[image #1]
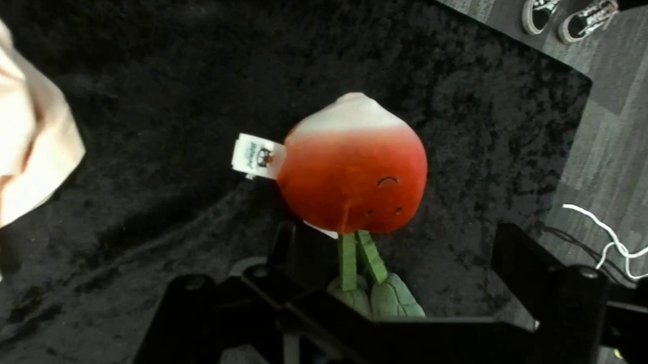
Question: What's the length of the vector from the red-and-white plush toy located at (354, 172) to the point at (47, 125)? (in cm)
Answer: 16

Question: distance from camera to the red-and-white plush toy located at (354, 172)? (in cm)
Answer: 18

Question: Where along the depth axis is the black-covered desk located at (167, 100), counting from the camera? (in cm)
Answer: 21

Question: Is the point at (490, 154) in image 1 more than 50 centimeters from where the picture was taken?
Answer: No.

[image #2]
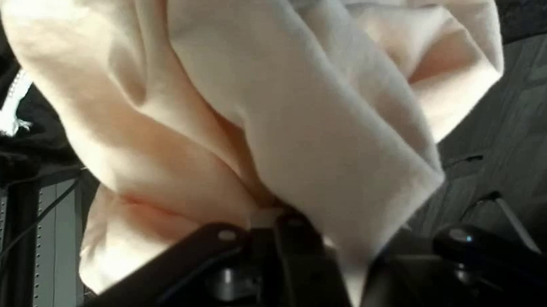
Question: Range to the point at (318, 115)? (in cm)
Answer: 13

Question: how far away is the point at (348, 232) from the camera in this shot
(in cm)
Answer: 13

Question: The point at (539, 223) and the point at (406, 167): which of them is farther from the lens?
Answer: point at (539, 223)

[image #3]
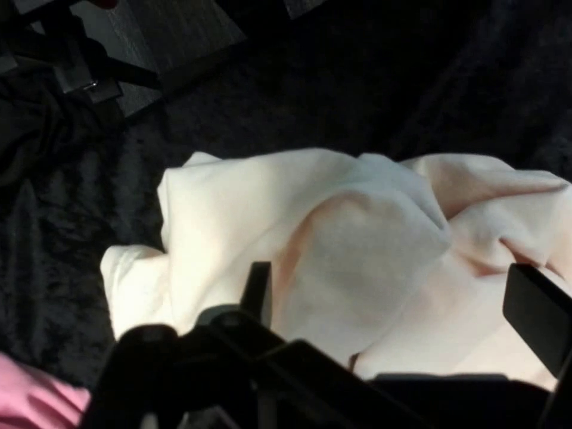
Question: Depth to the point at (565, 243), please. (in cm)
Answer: 21

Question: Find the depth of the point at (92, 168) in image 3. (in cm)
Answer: 26

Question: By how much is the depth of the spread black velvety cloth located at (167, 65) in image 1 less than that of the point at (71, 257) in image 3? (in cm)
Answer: 6

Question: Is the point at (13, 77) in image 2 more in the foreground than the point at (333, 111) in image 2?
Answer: No.

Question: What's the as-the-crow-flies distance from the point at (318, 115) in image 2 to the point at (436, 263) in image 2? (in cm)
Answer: 5

